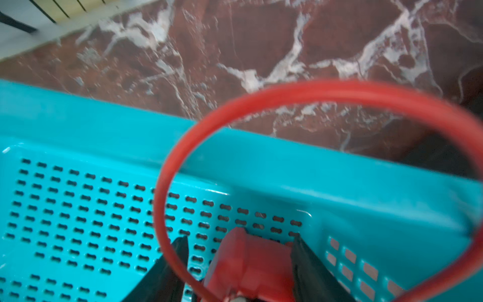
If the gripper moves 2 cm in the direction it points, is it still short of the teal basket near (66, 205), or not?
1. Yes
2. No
1. Yes
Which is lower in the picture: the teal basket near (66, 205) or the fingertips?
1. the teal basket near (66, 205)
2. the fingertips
2. the fingertips
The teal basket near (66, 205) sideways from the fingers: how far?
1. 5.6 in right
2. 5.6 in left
2. 5.6 in left
